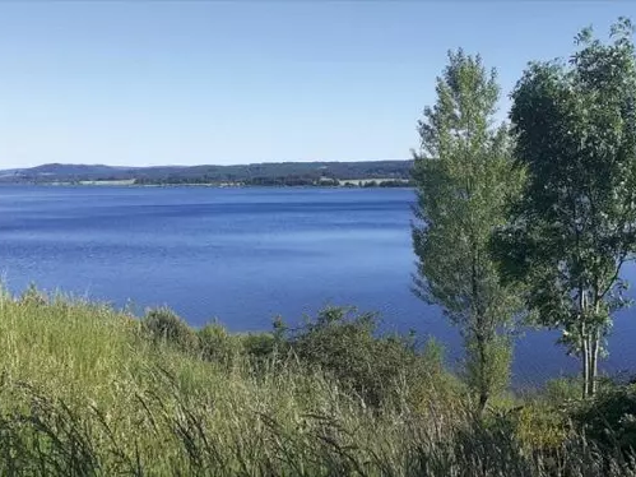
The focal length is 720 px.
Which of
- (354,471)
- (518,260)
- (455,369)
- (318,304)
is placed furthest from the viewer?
(318,304)

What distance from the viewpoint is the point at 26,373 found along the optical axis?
17.9ft

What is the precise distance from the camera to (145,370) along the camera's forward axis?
6.24m

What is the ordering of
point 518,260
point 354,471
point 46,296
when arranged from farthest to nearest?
point 518,260 > point 46,296 > point 354,471

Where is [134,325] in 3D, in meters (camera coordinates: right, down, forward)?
(-2.28, 1.08, 8.97)

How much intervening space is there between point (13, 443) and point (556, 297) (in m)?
13.7

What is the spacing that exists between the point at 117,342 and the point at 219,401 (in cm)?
330

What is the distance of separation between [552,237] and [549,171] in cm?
147

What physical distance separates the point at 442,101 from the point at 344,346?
41.0 feet

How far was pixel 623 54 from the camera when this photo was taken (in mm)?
15182

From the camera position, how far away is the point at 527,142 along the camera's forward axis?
15.6 m

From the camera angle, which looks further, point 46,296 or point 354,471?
point 46,296

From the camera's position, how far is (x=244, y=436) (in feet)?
12.2

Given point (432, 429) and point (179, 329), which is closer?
point (432, 429)

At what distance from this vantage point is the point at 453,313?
25.9 meters

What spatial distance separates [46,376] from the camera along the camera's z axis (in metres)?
5.44

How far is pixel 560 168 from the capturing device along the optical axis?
1509 centimetres

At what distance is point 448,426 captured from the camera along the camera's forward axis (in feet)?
12.9

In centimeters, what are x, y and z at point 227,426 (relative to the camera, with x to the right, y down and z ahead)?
(-49, 102, 389)

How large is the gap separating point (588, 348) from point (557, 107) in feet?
18.4

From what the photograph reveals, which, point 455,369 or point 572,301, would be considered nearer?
point 572,301

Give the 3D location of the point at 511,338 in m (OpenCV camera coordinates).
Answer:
(7.07, 3.65, 25.94)

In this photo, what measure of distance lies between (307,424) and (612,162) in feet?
40.7
